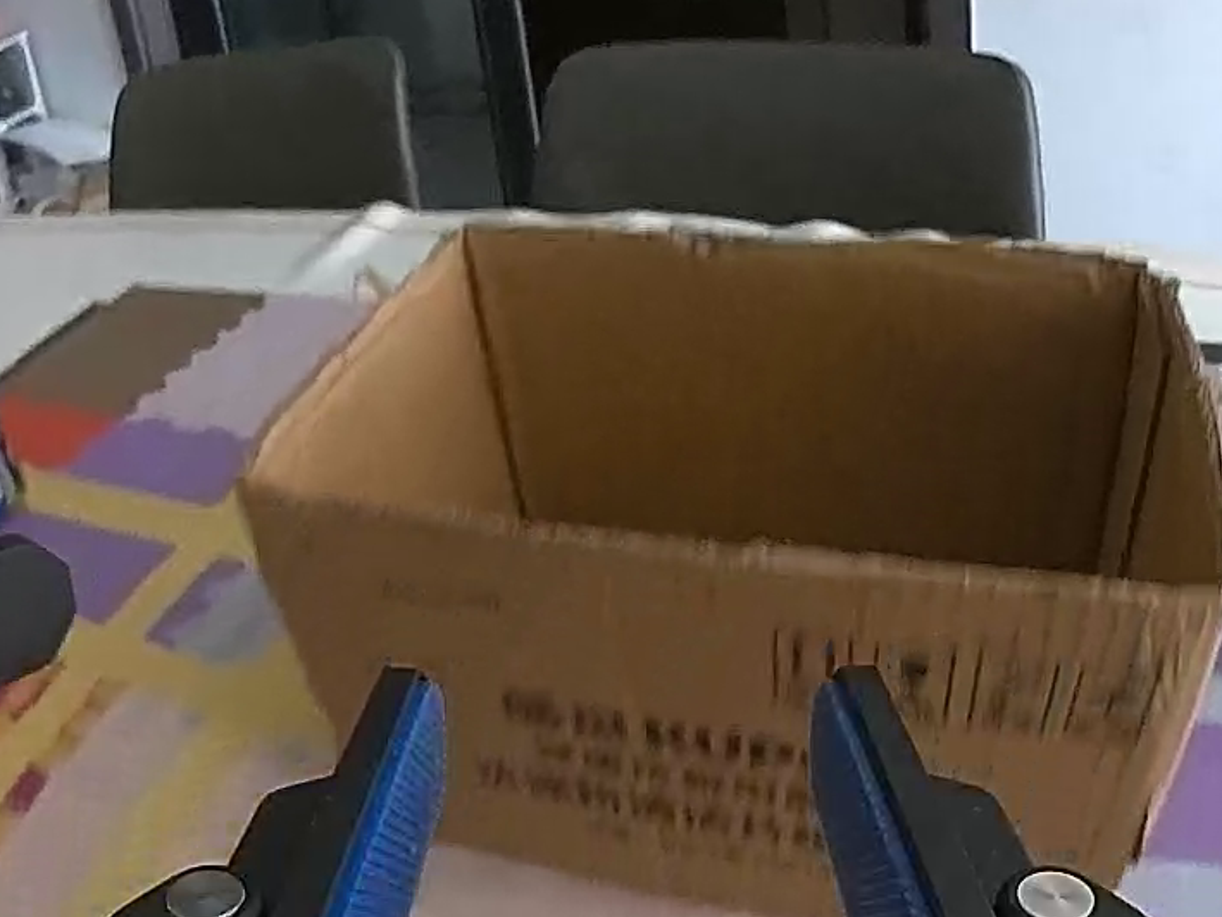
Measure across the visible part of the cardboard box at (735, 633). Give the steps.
Physical span: about 19.8 cm
Opposite edges: (725, 903), (752, 238)
Span in pixels = sqrt((752 - 725)^2 + (903 - 238)^2) = 666 px
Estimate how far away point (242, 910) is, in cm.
7.0
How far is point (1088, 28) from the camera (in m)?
1.207
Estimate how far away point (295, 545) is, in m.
0.246
